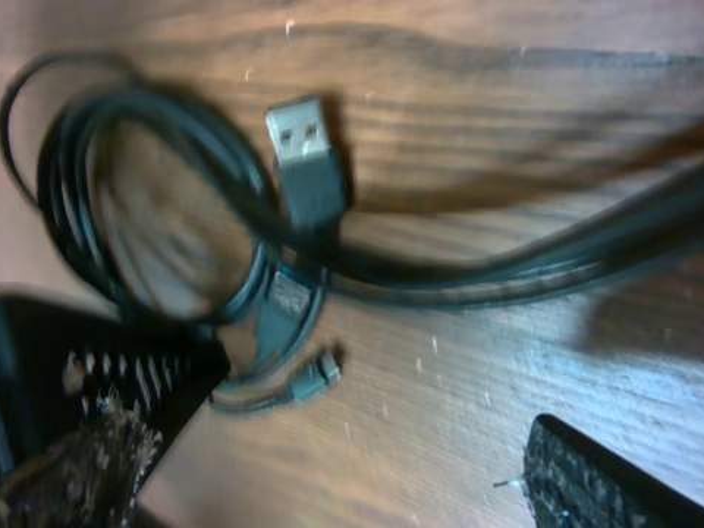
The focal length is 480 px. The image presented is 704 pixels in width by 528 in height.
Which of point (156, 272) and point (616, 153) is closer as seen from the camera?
point (616, 153)

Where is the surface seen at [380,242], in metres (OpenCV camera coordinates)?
(0.007, -0.006, 0.125)

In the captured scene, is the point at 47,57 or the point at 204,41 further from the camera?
the point at 47,57

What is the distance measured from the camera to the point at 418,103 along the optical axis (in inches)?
4.02

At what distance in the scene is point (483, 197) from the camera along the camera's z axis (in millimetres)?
103

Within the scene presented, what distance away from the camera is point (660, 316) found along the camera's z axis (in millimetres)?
93

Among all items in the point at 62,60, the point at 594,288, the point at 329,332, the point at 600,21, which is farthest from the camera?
the point at 62,60

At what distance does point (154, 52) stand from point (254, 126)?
4.4 centimetres

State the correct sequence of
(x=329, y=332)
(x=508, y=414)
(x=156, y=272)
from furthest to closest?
(x=156, y=272) → (x=329, y=332) → (x=508, y=414)

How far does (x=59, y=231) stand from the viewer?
7.87 inches

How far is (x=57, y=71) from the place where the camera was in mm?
178

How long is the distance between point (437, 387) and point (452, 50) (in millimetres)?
89

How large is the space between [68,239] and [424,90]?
0.571 ft

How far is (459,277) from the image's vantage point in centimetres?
11.6

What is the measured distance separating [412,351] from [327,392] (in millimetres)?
46

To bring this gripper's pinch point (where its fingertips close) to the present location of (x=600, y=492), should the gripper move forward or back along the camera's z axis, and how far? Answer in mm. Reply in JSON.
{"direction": "back", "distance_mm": 25}

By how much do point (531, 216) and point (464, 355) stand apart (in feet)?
0.143

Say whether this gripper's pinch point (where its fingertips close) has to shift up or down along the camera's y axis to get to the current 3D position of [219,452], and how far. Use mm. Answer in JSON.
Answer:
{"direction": "down", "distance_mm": 65}

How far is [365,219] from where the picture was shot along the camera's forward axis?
0.408 feet

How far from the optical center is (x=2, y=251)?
12.47 inches

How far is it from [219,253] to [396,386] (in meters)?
0.077

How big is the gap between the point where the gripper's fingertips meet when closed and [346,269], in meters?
0.052

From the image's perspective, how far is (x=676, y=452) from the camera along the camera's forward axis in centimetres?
10.4

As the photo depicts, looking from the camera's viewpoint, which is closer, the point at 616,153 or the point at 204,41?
the point at 616,153

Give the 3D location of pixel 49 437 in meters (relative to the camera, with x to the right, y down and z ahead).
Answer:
(-0.071, 0.041, 0.108)

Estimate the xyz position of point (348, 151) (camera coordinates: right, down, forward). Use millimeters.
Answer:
(-1, -28, 118)

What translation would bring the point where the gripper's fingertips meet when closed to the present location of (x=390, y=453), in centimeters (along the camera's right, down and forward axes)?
(1.6, 3.1, 6.8)
